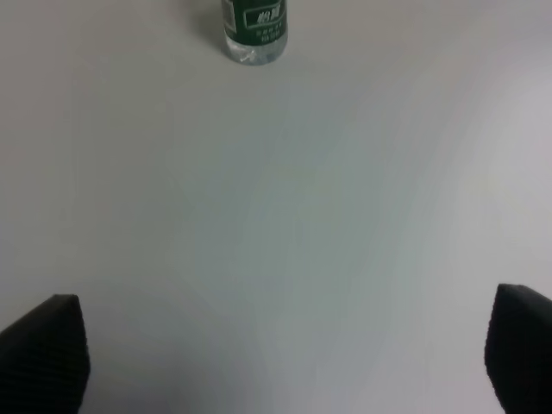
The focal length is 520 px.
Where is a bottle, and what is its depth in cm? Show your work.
Pixel: (253, 30)
Opposite edges: (224, 32), (287, 32)
Size in the image = 287 − 224 = 63 px
True size ≈ 5.8 cm
Distance = focal length × true size / size in the image = 520 × 5.8 / 63 = 47.9 cm
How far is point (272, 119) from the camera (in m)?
0.448
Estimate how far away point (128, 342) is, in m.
0.334
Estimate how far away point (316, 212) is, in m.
0.389
